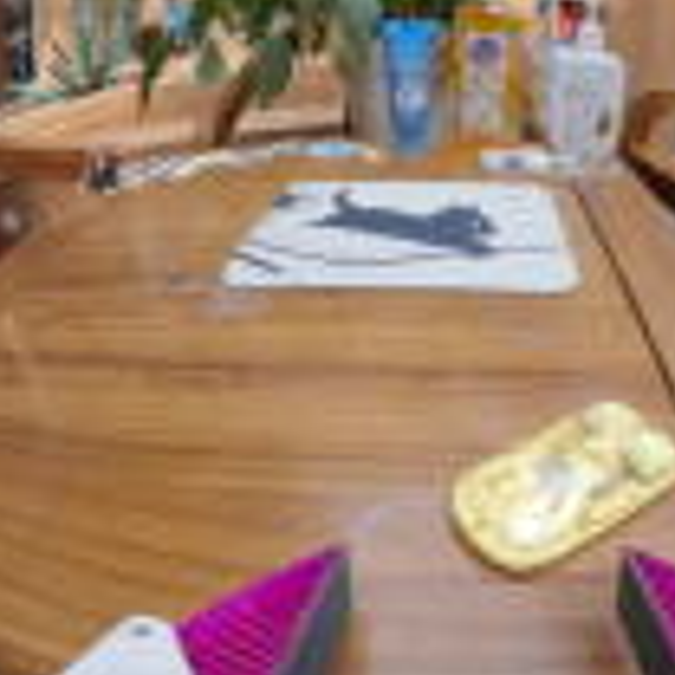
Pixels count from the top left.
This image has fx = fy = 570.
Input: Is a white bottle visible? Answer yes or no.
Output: Yes
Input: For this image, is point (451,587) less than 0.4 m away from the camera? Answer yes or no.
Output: Yes
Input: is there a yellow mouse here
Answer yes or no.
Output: Yes
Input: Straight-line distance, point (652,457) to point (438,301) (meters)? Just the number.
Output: 0.182
